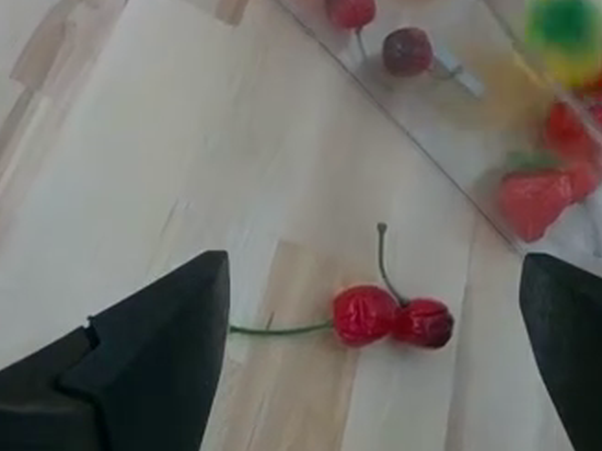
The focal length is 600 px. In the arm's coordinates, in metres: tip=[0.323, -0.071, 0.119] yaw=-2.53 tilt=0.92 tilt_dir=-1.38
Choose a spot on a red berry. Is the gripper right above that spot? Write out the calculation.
Red berry: at (365, 306)
Where the gripper would land: (193, 365)
Gap right in the picture ≈ 0.056 m
Gap up in the picture ≈ 0.022 m
Picture right, in the arm's axes = (cos(yaw), sin(yaw)) = (cos(-2.53), sin(-2.53)) = (-0.819, -0.574)
Picture up, in the arm's axes = (-sin(yaw), cos(yaw)) = (0.574, -0.819)
Move = gap right · picture right + gap up · picture up = 0.056 · (-0.819, -0.574) + 0.022 · (0.574, -0.819) = (-0.033, -0.050) m
New position = tip + move = (0.323, -0.071) + (-0.033, -0.050) = (0.290, -0.121) m
Length of the move = √((-0.033)² + (-0.050)²) = 0.060 m
Lined up (within 0.02 m)? 0.060 ≥ 0.02, so no
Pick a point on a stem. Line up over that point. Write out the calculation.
Stem: at (382, 225)
Where the gripper would land: (193, 365)
Gap right in the picture ≈ 0.074 m
Gap up in the picture ≈ 0.062 m
Picture right, in the arm's axes = (cos(yaw), sin(yaw)) = (cos(-2.53), sin(-2.53)) = (-0.819, -0.574)
Picture up, in the arm's axes = (-sin(yaw), cos(yaw)) = (0.574, -0.819)
Move = gap right · picture right + gap up · picture up = 0.074 · (-0.819, -0.574) + 0.062 · (0.574, -0.819) = (-0.025, -0.093) m
New position = tip + move = (0.323, -0.071) + (-0.025, -0.093) = (0.298, -0.164) m
Length of the move = √((-0.025)² + (-0.093)²) = 0.096 m
Lined up already (within 0.02 m)? 0.096 ≥ 0.02, so no
